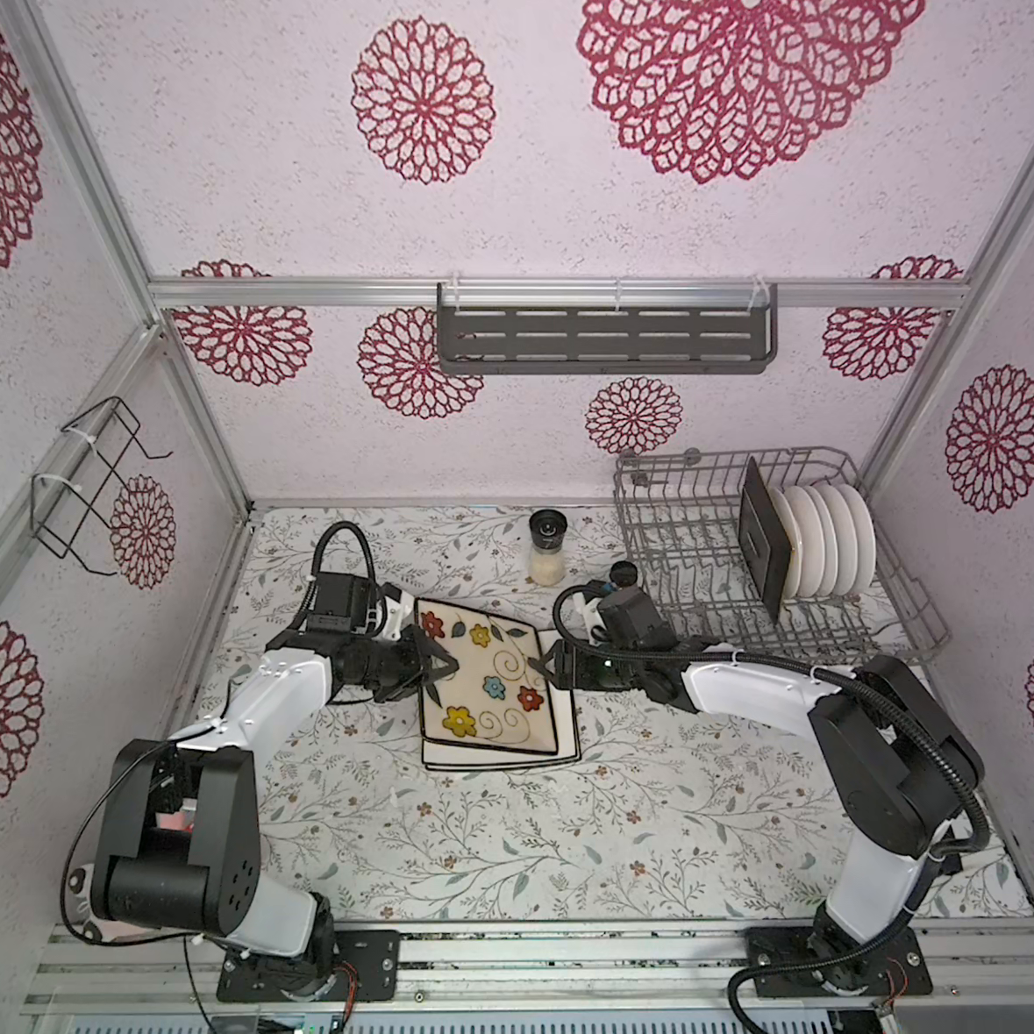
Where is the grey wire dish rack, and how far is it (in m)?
(679, 507), 1.234 m
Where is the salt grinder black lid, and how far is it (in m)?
(549, 527), 1.042 m
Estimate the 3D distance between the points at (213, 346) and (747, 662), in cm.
91.7
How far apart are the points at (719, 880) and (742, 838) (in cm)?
6.5
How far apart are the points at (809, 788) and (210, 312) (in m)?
1.106
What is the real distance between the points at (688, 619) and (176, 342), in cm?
91.1
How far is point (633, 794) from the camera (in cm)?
88.8
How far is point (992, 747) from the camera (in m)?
0.938
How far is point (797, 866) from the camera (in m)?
0.827
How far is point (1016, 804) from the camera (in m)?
0.907
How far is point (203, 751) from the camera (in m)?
0.474
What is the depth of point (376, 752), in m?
0.922
